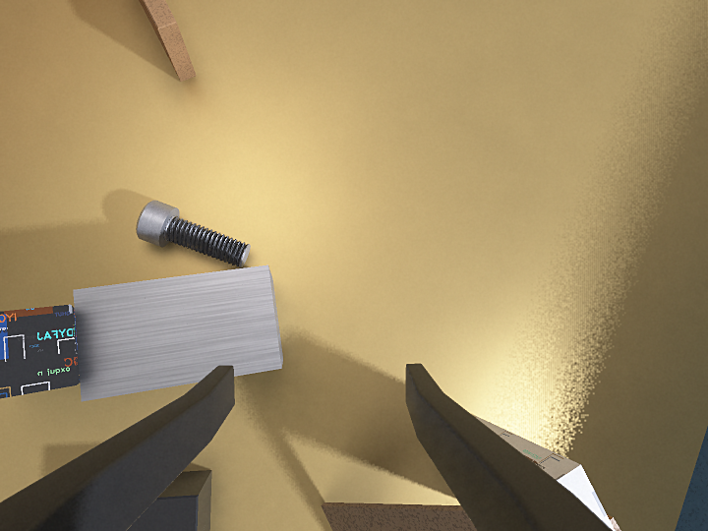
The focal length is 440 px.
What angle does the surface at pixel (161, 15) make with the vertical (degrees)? 90
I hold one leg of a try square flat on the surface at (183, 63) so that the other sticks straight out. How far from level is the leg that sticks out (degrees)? 0
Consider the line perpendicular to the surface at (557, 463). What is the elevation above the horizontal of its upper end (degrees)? 0
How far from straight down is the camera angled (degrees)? 12
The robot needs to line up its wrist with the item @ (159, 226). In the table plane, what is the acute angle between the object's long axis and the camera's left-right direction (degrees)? 20
